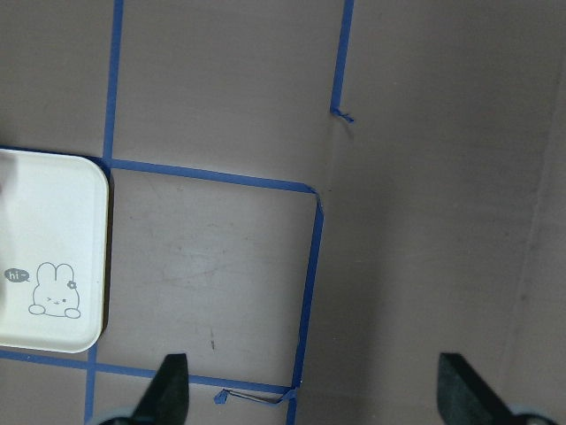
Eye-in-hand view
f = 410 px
1. Is it a move to the right to line the TCP up with the cream bear tray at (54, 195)? (Y/N)
N
2. How far off is the cream bear tray from whoever took this picture?
Around 458 mm
3. What up/down adjustment of the end effector, in its own frame, centers it on the cream bear tray?
Up 47 mm
